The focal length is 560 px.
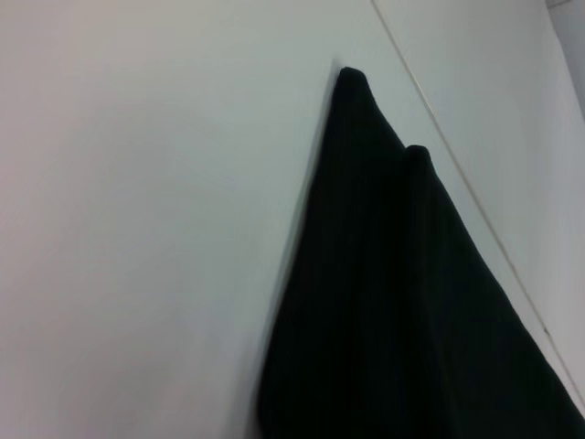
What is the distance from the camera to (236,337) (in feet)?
0.599

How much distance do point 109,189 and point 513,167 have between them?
17.63 inches

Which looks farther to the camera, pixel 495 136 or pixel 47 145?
pixel 495 136

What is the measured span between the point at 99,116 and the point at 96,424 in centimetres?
8.0

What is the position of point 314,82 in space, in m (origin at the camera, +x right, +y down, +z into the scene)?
(0.013, -0.062, 0.247)

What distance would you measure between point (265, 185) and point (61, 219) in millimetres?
85

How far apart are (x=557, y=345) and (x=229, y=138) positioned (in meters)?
0.491

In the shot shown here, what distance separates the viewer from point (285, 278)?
0.209 metres

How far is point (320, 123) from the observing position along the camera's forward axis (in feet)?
0.807

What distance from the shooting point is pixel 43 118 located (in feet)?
0.453

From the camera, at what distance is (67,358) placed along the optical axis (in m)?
0.134

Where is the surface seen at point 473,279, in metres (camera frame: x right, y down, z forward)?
(0.106, 0.032, 0.318)

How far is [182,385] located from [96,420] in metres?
0.029

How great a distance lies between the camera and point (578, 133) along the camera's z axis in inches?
34.78

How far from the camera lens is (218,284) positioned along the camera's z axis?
179 mm

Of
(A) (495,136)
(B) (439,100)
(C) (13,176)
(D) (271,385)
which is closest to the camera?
(C) (13,176)

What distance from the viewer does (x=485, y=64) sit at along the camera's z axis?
48.9 cm

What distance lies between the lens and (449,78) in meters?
0.402

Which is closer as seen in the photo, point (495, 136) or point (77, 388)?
point (77, 388)

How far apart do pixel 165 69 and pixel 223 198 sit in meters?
0.045

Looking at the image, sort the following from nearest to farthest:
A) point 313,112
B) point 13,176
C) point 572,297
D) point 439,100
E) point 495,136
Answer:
point 13,176, point 313,112, point 439,100, point 495,136, point 572,297

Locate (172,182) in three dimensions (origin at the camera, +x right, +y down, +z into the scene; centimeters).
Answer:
(-3.5, -1.2, 16.9)
